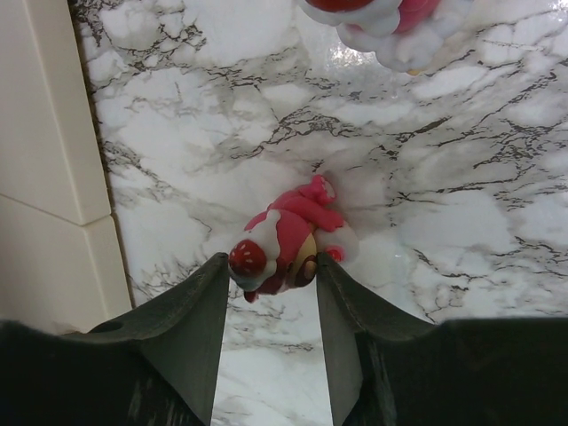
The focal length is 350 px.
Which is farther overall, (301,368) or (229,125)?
(301,368)

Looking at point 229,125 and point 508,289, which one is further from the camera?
point 229,125

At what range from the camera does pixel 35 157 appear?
21.9 cm

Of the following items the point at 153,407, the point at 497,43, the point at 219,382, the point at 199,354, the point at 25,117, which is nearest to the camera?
the point at 153,407

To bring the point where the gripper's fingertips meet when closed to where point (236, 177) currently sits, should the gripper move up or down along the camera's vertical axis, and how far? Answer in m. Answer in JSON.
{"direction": "up", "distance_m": 0.040}

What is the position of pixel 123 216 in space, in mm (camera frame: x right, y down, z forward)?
(-115, 2, 246)

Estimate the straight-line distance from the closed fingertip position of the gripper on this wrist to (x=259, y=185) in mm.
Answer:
49

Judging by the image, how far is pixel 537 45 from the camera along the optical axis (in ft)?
0.367

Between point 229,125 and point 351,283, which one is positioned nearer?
point 351,283

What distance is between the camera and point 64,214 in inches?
9.07

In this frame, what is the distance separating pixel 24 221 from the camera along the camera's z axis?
10.34 inches

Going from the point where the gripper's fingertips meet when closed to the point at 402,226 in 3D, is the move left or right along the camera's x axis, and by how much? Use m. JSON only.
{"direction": "right", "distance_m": 0.058}

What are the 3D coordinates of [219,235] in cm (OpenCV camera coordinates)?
(-4.0, 1.3, 21.1)

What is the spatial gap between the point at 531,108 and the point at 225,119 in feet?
0.424

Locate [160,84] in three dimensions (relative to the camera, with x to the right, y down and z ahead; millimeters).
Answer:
(-68, -70, 186)

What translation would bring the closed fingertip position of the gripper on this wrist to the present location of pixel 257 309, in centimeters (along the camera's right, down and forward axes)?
(-1.2, 4.1, 7.3)

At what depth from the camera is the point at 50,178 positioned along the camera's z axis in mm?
221

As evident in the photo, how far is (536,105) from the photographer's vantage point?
11.8 centimetres

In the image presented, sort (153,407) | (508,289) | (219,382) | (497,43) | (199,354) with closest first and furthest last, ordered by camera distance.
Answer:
(153,407)
(199,354)
(497,43)
(508,289)
(219,382)

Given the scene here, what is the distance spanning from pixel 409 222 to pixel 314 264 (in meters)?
0.049

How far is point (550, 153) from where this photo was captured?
0.399 feet

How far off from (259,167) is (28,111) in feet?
0.473

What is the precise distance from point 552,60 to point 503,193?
47mm

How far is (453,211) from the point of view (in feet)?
0.474

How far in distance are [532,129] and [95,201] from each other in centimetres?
23.7

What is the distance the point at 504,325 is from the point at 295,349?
0.665ft

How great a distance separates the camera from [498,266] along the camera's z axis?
0.476 ft
